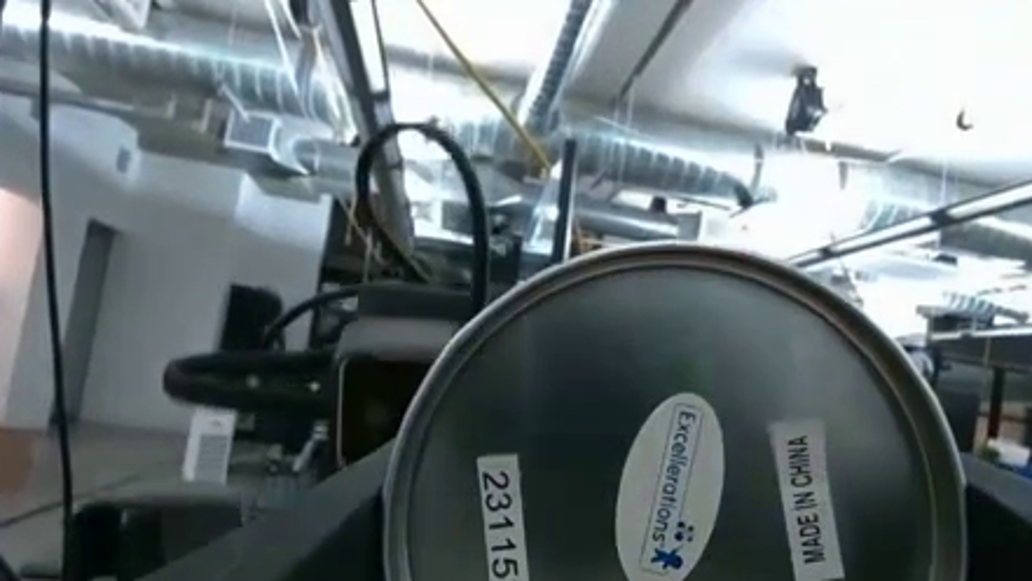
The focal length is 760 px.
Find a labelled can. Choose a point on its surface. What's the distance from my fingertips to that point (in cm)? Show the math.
Where the fingertips would meet: pixel (667, 466), depth ~ 10.9 cm
Labelled can: pixel (677, 486), depth ~ 8.9 cm
Ahead = object depth - fingertip depth = 8.9 - 10.9 = -2.0 cm
Right of the fingertips ~ -0.1 cm
Down from the fingertips ~ -0.1 cm
Straight-line distance = sqrt(ahead**2 + right**2 + down**2) = sqrt((-2.0)**2 + (-0.1)**2 + (-0.1)**2) = 2.0 cm
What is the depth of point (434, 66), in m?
4.392
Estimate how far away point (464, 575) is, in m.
0.086
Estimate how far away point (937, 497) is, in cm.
9.0
